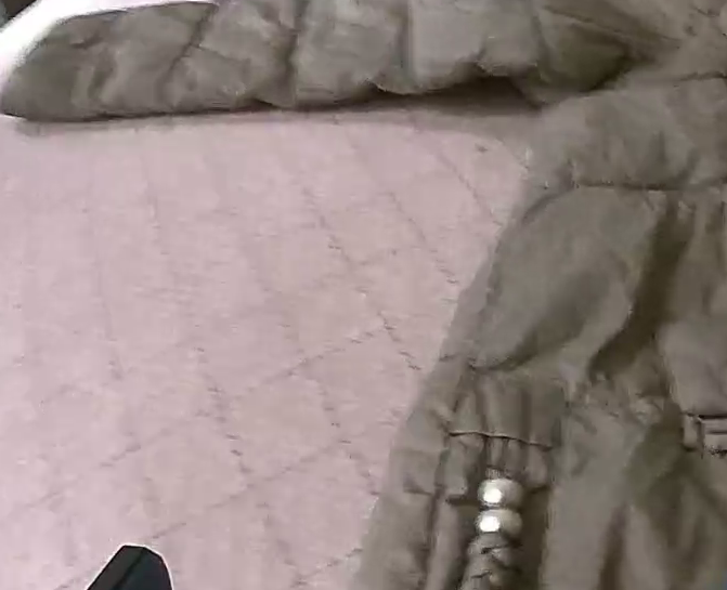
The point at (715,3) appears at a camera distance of 16.1 inches.
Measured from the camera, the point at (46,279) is 11.6 inches away.
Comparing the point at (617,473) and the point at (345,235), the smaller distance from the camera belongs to the point at (617,473).
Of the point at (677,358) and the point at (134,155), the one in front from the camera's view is the point at (677,358).
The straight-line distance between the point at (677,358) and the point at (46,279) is 10.7 inches.
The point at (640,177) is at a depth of 9.8 inches.
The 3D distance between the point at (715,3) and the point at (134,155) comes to 16.0 inches.
